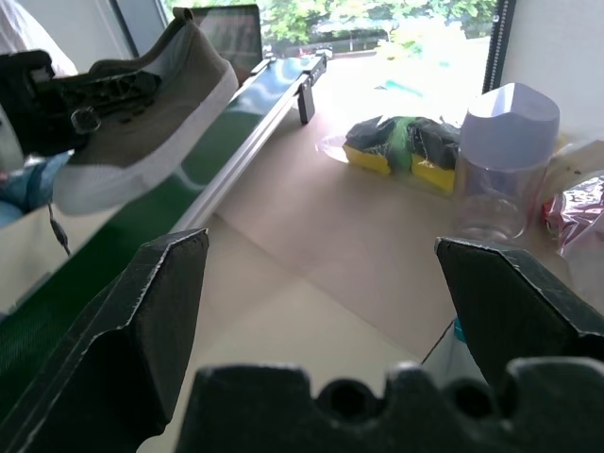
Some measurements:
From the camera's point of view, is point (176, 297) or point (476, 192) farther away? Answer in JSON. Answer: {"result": "point (476, 192)"}
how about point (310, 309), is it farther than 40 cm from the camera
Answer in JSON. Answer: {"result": false}
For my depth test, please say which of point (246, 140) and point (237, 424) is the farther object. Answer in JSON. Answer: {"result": "point (246, 140)"}
